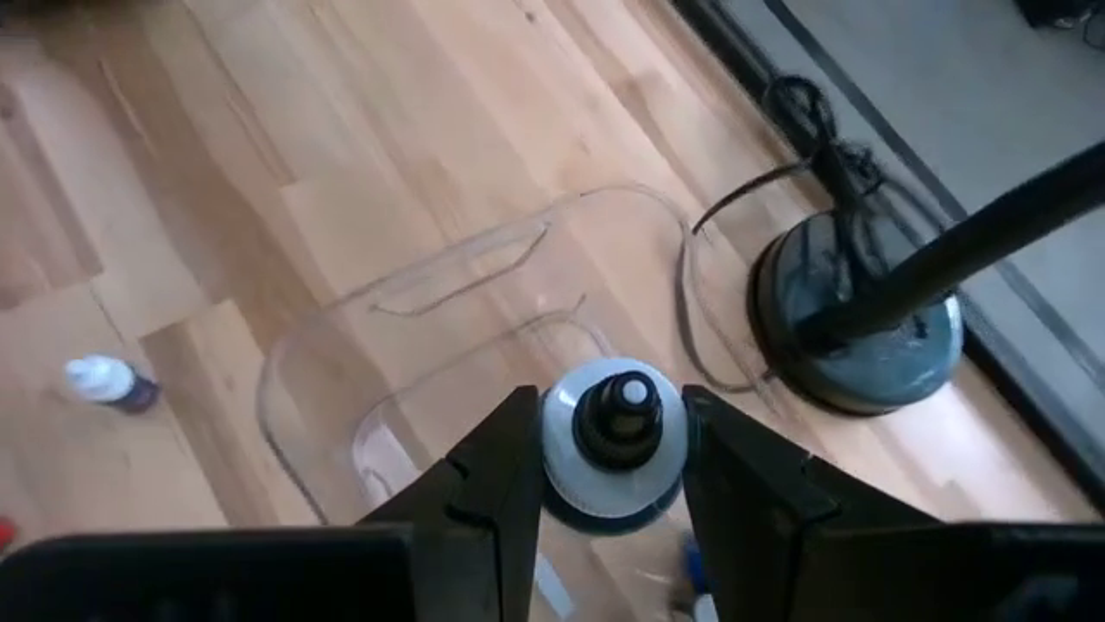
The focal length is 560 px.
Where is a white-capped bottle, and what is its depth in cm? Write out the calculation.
Pixel: (106, 380)
Edge pixels: (105, 402), (118, 359)
Size in pixels = √((118 - 105)² + (402 - 359)²) = 45 px
Actual size ≈ 1.8 cm
Depth = focal length · actual size / size in pixels = 560 · 1.8 / 45 = 22.4 cm
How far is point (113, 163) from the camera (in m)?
0.29
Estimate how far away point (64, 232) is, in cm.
27.1
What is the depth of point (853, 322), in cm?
29.0
